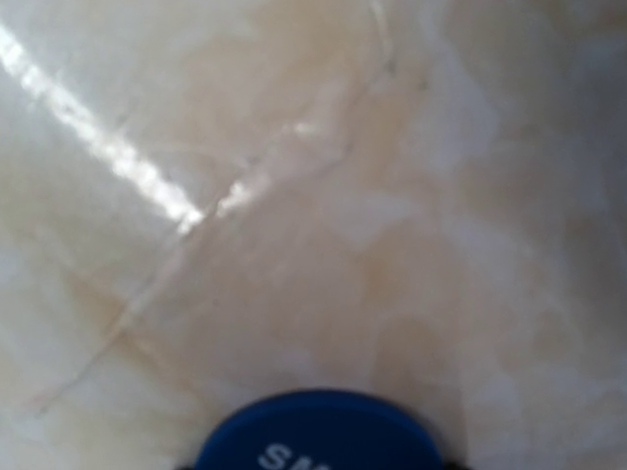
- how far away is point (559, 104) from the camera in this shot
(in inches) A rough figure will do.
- 3 inches
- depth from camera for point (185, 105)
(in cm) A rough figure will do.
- 7 centimetres
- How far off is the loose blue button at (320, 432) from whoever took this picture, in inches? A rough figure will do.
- 3 inches
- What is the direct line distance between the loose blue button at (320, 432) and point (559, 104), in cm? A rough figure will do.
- 7 centimetres
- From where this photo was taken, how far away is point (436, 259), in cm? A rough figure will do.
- 8 centimetres
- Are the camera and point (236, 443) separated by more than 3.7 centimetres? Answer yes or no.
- yes
